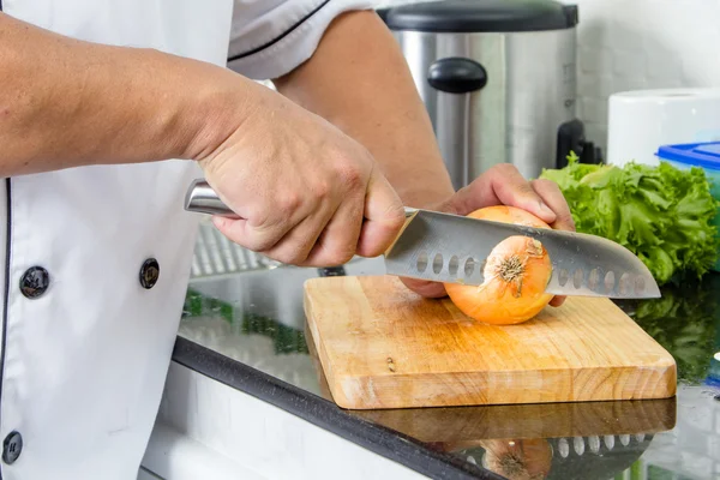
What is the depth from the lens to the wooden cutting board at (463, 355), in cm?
93.8
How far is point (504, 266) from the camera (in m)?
0.98
